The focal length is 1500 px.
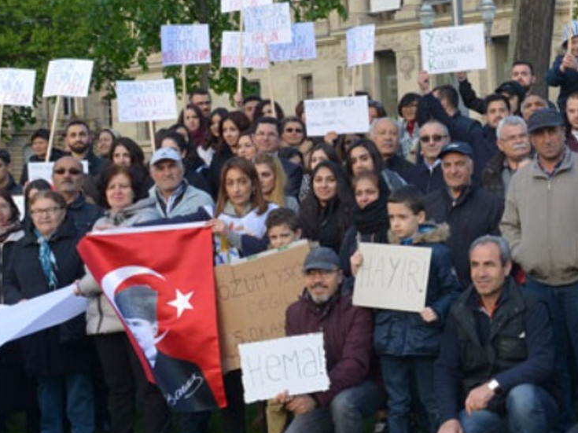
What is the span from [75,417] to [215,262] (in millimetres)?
1802

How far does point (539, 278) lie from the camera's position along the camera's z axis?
940cm

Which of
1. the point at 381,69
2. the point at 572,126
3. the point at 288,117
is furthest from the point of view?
the point at 381,69

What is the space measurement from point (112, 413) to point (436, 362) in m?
2.62

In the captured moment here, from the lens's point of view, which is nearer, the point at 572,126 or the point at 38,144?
the point at 572,126

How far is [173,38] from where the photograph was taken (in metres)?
18.8

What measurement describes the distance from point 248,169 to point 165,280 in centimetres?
94

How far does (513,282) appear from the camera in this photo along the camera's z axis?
351 inches

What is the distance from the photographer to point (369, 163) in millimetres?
10527

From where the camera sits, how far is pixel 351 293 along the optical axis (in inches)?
374

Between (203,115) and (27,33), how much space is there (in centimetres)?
3354

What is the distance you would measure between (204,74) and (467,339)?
73.8ft

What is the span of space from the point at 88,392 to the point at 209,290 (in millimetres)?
1598

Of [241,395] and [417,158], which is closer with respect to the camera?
[241,395]

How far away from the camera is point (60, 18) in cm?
4739

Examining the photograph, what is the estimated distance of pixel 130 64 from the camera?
35901 mm

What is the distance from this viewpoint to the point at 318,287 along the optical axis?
371 inches

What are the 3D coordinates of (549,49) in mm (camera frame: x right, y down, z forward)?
(3291, -2119, 18775)

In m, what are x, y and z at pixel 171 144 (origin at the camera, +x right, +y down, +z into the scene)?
(-0.99, -0.61, 12.79)

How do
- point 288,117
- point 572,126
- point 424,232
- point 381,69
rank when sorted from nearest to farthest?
point 424,232, point 572,126, point 288,117, point 381,69

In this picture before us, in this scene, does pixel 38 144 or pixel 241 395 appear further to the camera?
pixel 38 144

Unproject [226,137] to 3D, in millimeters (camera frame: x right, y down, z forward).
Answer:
(-554, -702, 13403)

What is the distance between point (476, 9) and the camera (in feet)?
172
